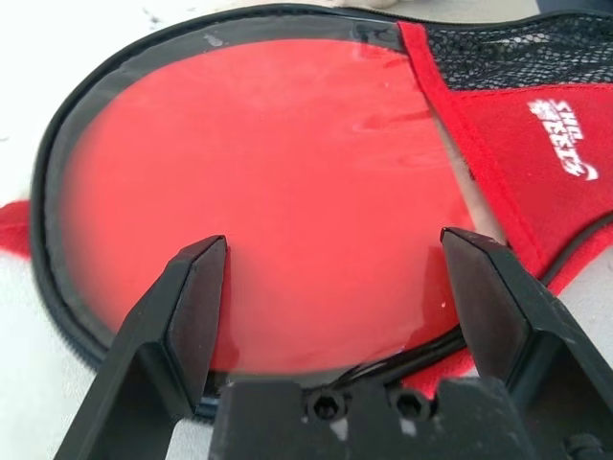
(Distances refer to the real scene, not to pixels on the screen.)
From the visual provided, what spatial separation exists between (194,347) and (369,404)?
5.0 cm

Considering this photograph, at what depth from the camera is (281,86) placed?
0.539 feet

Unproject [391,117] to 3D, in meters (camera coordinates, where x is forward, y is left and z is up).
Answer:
(0.154, -0.034, 0.047)

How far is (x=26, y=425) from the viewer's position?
4.17 inches

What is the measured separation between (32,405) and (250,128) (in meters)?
0.117

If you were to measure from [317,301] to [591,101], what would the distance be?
13.8 cm

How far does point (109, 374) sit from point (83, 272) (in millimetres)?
73

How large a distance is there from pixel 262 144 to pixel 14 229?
0.320ft

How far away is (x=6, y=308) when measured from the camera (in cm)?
12.3

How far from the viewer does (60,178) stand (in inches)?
5.67

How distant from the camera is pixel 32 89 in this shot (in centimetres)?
17.7

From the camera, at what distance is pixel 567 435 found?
0.067 meters

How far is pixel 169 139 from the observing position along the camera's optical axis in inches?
5.97

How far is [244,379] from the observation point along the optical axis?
11.2 cm

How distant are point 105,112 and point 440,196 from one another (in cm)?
13.9

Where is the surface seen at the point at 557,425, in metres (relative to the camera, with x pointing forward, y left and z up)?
(0.069, -0.046, -0.035)

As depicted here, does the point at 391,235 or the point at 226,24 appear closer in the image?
the point at 391,235

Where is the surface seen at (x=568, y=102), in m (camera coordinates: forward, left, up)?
(0.151, -0.105, 0.053)

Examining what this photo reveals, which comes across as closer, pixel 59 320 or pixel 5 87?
pixel 59 320

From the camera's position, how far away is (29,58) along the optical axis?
0.615 ft
